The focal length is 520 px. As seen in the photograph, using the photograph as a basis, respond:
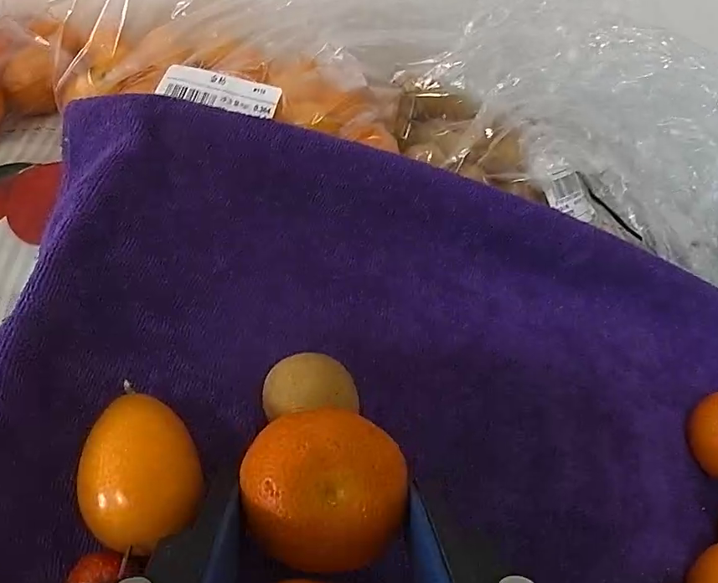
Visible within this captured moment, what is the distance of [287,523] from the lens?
98mm

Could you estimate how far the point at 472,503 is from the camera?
14.9cm

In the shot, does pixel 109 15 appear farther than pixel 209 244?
Yes

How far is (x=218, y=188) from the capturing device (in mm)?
178

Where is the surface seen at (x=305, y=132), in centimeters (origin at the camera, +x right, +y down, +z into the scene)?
(-2.0, -6.1, 19.1)

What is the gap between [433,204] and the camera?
0.202 metres

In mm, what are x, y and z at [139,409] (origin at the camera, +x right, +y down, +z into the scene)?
(-52, 27, 112)

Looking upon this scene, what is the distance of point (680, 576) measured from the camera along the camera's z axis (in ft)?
0.501

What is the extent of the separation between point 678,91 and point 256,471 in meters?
0.308

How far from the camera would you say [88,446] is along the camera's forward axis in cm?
10.4

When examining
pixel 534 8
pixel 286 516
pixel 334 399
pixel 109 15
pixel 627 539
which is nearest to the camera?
pixel 286 516

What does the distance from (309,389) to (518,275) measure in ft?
0.403

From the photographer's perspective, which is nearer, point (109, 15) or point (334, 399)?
point (334, 399)

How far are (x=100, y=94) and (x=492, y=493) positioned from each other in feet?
0.746

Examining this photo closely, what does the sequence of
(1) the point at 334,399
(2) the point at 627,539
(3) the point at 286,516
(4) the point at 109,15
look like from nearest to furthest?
(3) the point at 286,516
(1) the point at 334,399
(2) the point at 627,539
(4) the point at 109,15

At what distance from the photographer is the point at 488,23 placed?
0.253 meters

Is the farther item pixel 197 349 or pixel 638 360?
pixel 638 360

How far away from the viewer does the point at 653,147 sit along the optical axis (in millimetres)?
286

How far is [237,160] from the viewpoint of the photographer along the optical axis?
0.593 ft

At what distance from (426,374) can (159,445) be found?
0.098 meters

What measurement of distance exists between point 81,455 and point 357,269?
0.120m

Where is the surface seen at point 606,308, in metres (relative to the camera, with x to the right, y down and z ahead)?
(0.119, 0.005, 0.228)

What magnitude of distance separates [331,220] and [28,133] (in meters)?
0.162
